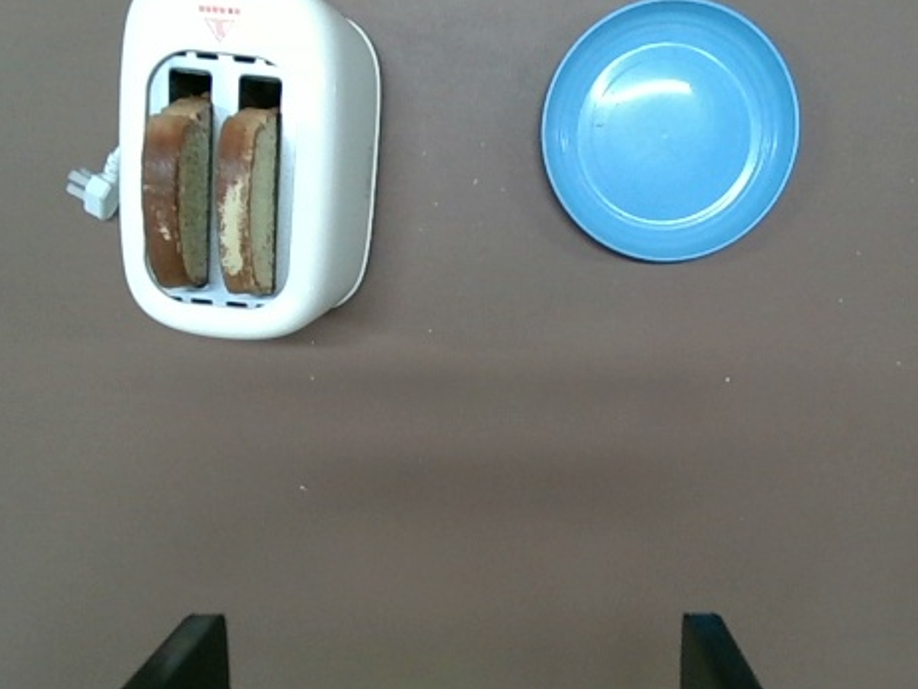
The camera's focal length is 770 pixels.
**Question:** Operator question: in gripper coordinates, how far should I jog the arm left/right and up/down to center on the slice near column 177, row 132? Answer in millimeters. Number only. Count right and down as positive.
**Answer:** (-167, -151)

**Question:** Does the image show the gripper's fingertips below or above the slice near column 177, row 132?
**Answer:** below

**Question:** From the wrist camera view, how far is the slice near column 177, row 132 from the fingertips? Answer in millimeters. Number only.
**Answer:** 347

